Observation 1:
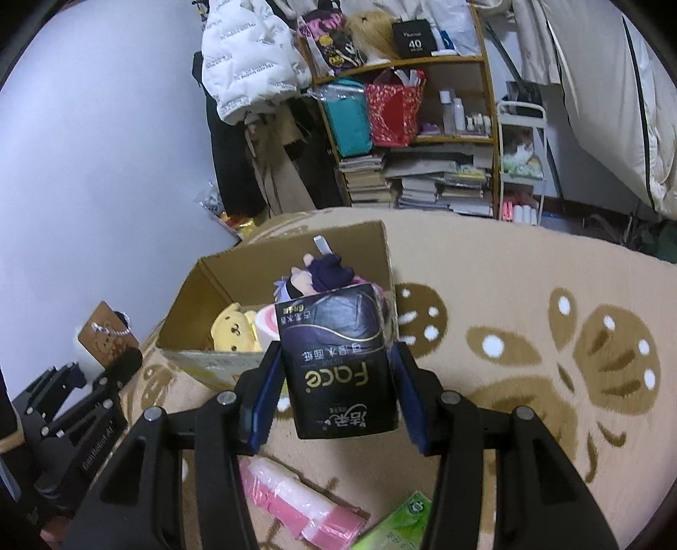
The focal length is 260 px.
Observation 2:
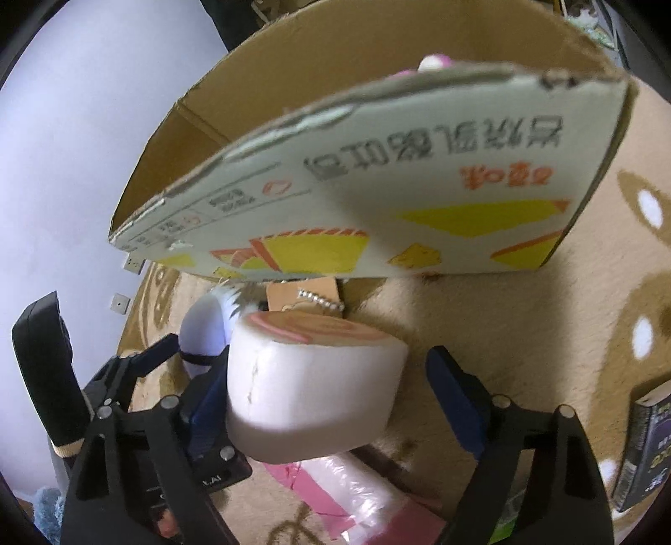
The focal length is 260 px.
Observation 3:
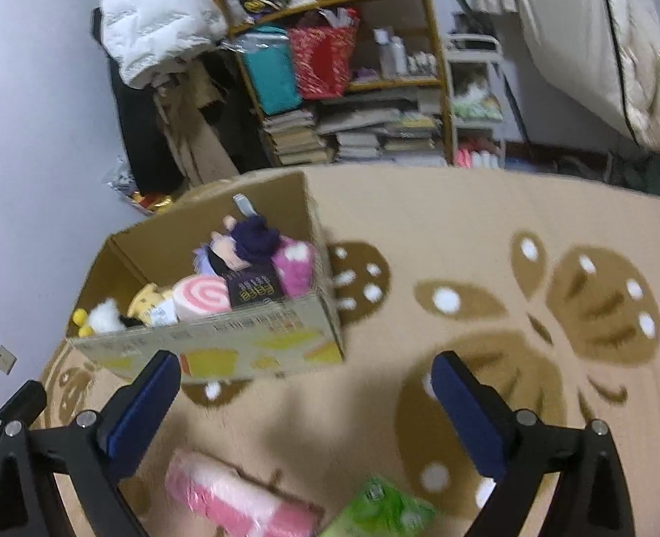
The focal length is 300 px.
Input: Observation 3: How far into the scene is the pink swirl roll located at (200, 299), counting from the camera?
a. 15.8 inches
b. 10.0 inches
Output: b. 10.0 inches
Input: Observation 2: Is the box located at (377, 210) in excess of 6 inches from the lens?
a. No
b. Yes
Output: a. No
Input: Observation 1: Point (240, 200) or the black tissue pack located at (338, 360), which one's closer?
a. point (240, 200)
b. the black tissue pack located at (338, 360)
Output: b. the black tissue pack located at (338, 360)
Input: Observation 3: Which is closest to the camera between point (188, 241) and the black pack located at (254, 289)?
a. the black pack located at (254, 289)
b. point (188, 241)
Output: a. the black pack located at (254, 289)
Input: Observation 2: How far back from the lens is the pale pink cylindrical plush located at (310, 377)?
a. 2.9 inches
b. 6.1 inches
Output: a. 2.9 inches
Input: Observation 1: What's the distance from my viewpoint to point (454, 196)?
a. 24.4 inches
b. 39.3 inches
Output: b. 39.3 inches
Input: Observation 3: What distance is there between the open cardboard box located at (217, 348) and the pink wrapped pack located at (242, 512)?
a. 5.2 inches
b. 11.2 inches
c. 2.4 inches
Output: a. 5.2 inches
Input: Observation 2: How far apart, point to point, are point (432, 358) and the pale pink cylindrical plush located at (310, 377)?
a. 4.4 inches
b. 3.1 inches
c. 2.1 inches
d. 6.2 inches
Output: c. 2.1 inches
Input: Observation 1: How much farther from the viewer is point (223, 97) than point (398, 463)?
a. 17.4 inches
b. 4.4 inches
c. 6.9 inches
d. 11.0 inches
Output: a. 17.4 inches
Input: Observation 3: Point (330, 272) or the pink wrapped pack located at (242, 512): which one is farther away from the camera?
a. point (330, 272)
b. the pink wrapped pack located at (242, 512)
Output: a. point (330, 272)
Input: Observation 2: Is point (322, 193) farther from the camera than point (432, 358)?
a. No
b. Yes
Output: a. No
